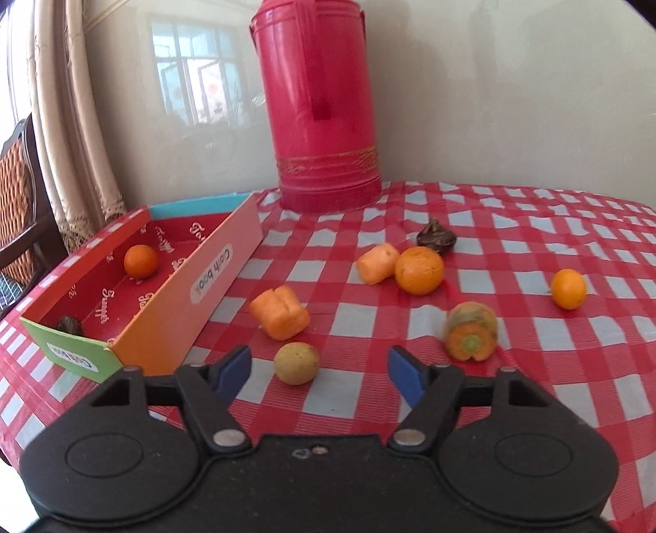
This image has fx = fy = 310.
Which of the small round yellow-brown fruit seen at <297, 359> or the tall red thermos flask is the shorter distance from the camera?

small round yellow-brown fruit

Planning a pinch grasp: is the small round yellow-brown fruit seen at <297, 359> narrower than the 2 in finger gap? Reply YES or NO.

YES.

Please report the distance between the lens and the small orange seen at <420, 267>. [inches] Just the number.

8.5

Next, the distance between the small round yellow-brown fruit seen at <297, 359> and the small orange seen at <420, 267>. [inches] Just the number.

4.4

